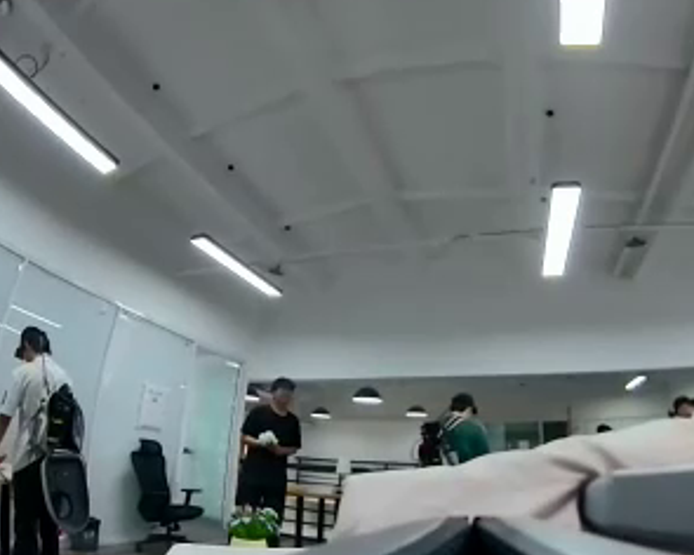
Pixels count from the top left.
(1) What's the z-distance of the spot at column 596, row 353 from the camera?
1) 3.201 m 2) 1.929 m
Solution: 1
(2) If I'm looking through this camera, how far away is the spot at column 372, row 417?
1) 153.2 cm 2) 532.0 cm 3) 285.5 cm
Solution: 2
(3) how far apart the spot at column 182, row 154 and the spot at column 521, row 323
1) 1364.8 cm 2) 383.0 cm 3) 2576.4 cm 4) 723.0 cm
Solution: 2
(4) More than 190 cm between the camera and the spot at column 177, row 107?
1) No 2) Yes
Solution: 2
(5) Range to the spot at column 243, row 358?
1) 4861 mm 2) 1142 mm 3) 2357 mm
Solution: 1
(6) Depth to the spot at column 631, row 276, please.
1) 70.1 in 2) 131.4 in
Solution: 2
